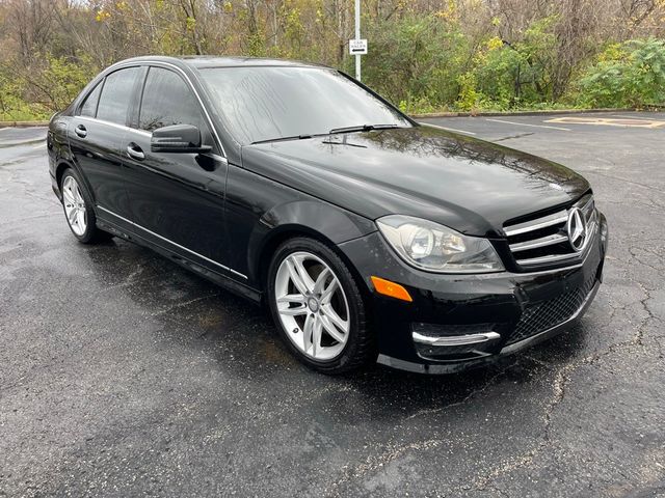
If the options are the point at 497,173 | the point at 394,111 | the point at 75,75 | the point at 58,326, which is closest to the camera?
the point at 497,173

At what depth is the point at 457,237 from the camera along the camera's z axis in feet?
7.64

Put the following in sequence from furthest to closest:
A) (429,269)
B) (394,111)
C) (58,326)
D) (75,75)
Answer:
(75,75) → (394,111) → (58,326) → (429,269)

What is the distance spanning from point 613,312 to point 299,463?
88.1 inches

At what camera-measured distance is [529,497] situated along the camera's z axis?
195cm

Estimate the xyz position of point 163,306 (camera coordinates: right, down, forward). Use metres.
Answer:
(-1.14, 0.39, 3.61)

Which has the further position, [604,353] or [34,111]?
[34,111]

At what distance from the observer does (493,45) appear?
1636cm

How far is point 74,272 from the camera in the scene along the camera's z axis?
4.24m

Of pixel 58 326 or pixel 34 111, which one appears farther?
pixel 34 111

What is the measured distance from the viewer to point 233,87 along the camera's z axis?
342cm

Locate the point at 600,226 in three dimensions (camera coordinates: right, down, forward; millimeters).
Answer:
(1516, -127, 3033)

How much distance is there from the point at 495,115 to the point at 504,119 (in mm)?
1219

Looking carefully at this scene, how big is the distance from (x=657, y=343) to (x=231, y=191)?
249cm

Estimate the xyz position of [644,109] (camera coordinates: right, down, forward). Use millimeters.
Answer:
(8853, -3962, 15180)

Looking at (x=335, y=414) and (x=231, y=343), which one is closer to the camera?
(x=335, y=414)

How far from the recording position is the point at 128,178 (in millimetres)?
3820

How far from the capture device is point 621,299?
349 cm

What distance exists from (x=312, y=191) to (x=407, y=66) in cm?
1554

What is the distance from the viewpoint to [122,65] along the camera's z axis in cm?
427

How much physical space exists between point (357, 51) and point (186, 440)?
12.4 meters

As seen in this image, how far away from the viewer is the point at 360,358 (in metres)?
2.58

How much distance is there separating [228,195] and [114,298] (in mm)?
1382
